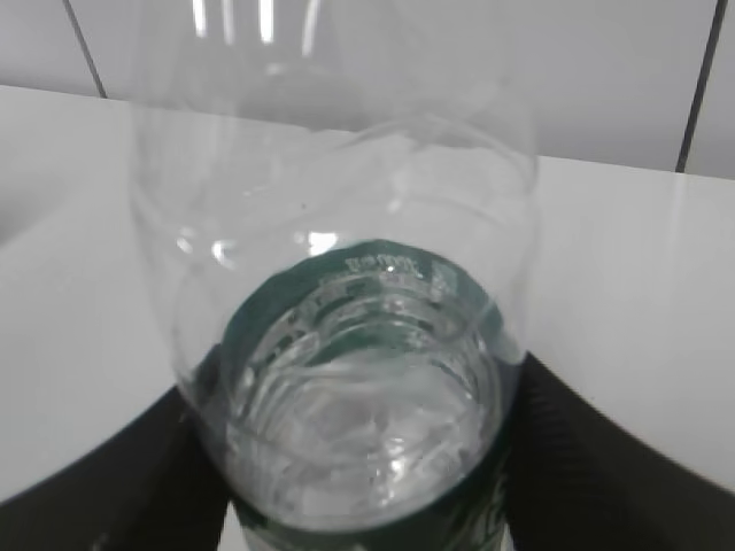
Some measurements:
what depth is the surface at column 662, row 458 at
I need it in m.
The camera is 0.076 m from the surface at column 662, row 458.
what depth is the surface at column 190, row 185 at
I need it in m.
The camera is 0.325 m from the surface at column 190, row 185.
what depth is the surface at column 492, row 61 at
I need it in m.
The camera is 0.295 m from the surface at column 492, row 61.
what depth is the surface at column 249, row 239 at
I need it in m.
The camera is 0.281 m from the surface at column 249, row 239.
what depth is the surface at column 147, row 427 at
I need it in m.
The camera is 0.086 m from the surface at column 147, row 427.
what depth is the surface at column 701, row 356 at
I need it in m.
The camera is 0.188 m from the surface at column 701, row 356.
